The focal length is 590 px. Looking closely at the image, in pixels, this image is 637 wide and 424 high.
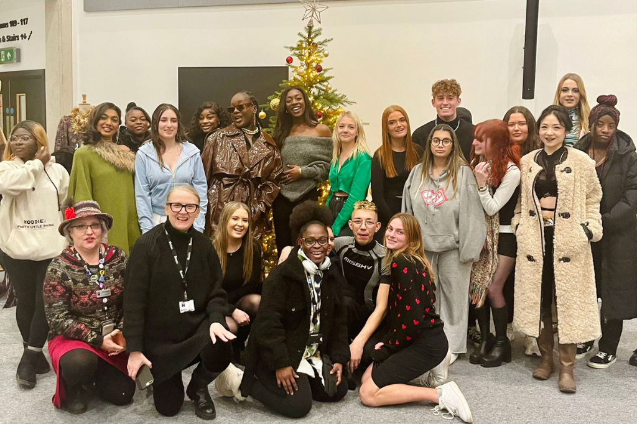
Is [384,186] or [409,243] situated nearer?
[409,243]

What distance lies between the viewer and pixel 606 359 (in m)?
4.29

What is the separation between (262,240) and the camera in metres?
5.03

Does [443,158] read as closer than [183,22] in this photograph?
Yes

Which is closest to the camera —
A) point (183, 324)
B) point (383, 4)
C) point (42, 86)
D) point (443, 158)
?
point (183, 324)

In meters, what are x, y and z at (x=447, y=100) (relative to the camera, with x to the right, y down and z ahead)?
(1.01, -0.87, 4.64)

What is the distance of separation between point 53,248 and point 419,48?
480 cm

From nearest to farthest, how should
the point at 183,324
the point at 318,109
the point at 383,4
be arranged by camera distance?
1. the point at 183,324
2. the point at 318,109
3. the point at 383,4

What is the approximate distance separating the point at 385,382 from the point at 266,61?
16.3 feet

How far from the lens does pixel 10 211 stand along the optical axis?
4035mm

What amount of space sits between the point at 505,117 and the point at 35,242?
3.49 m

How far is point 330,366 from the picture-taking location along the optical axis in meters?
3.51

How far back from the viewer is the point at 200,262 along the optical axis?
3.40 meters

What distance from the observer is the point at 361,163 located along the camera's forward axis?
15.0 ft

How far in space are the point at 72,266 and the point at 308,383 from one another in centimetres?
150

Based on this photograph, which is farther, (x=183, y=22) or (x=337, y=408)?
(x=183, y=22)

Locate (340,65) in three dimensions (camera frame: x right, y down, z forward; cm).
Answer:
(27, -180, 728)

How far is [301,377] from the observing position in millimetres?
3428

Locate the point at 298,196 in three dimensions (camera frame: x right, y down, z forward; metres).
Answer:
(-0.16, -0.12, 4.75)

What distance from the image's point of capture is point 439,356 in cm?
357

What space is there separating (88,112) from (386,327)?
146 inches

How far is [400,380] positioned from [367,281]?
70 cm

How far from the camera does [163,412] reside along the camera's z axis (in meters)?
3.32
